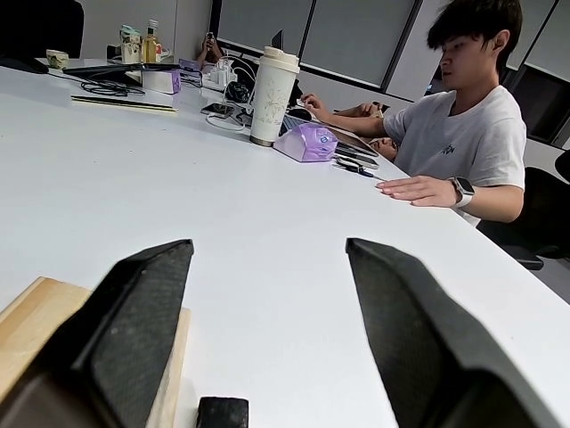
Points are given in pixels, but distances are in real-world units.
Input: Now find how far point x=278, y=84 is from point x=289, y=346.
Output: Just about 51.1 centimeters.
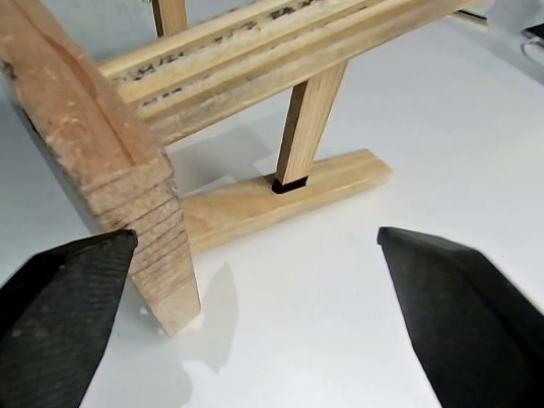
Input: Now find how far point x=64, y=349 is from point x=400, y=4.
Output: Just about 17.6 centimeters.
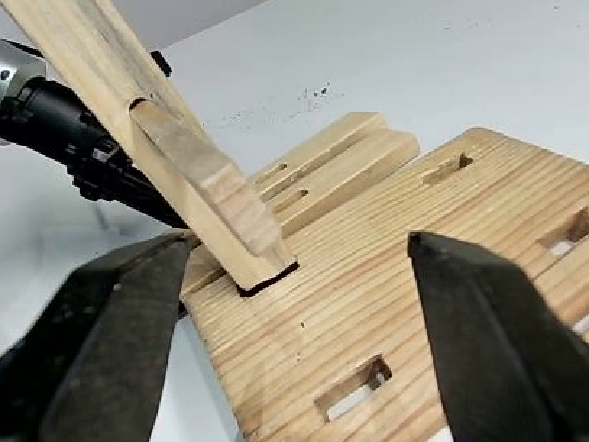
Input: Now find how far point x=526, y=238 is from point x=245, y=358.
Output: Just about 14.4 centimeters.
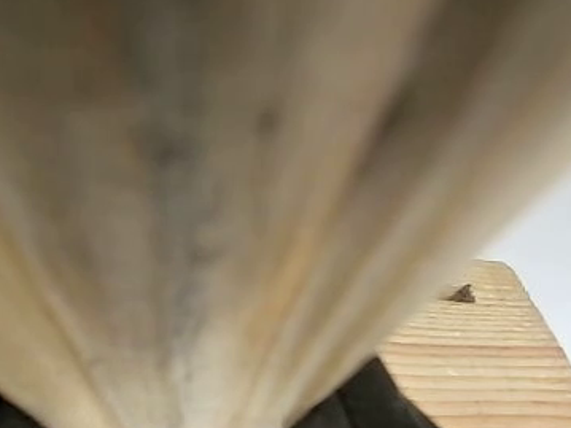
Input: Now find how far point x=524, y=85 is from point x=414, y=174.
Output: Just about 1.2 centimeters.
